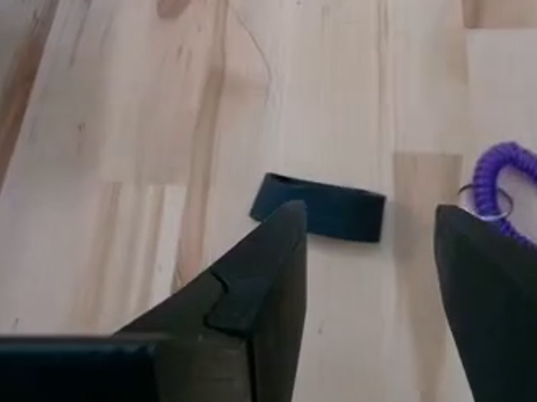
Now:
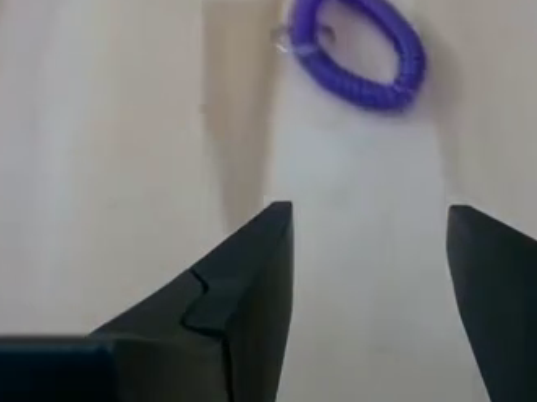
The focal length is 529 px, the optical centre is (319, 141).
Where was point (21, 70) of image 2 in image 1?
[235, 197]
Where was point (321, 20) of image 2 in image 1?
[500, 186]
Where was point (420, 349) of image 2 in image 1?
out of view
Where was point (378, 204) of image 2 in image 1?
out of view
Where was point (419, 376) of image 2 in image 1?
out of view
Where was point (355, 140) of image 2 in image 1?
hidden
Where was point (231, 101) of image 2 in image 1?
[419, 250]
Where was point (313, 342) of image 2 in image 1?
out of view
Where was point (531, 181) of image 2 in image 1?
out of view
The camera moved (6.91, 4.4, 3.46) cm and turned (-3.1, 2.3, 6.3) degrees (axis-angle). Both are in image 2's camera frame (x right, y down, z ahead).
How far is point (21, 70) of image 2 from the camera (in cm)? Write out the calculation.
In image 1: (235, 197)
Lens distortion: small
With the camera's turn undone = (235, 197) rotated by (3.1, -2.3, -6.3) degrees = (219, 179)
Shift in x = 219 - 21 = 198 px
Pixels from centre = 219 - 319 = -100 px
Depth = (focal length * move right - pixels from centre * move ahead) / shift = (529 * 6.91 - (-100) * 3.46) / 198 = (3655.39 - (-346)) / 198 = 4001.39 / 198 = 20.2 cm
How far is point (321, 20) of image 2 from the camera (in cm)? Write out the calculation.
In image 1: (500, 186)
Lens distortion: small
With the camera's turn undone = (500, 186) rotated by (3.1, -2.3, -6.3) degrees = (478, 138)
Shift in x = 478 - 321 = 157 px
Pixels from centre = 478 - 319 = 159 px
Depth = (focal length * move right - pixels from centre * move ahead) / shift = (529 * 6.91 - 159 * 3.46) / 157 = (3655.39 - 550.14) / 157 = 3105.25 / 157 = 19.8 cm
